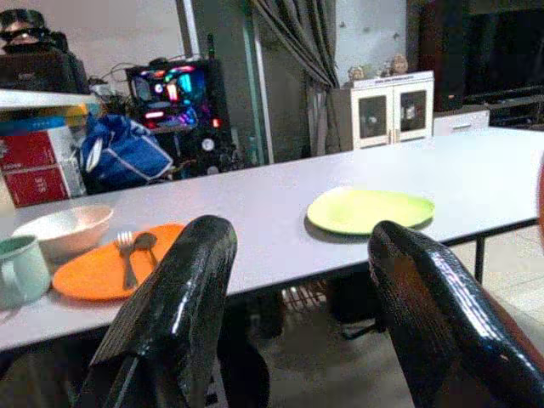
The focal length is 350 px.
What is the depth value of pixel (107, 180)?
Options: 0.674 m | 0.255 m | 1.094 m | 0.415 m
1.094 m
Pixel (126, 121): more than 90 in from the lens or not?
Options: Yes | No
No
